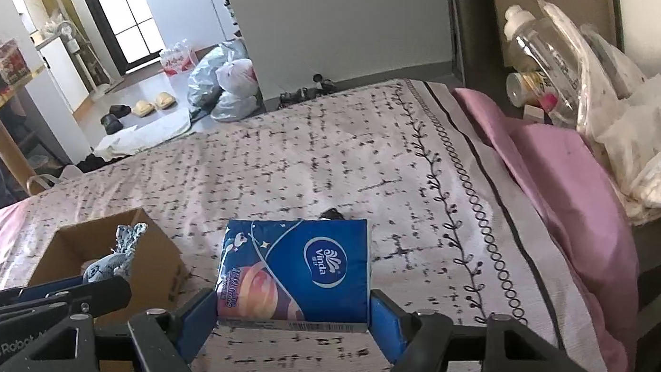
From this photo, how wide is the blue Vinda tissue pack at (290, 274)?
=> 6.2 cm
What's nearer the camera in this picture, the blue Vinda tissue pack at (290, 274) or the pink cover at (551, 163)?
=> the blue Vinda tissue pack
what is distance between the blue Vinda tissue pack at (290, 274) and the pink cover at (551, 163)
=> 38.8 cm
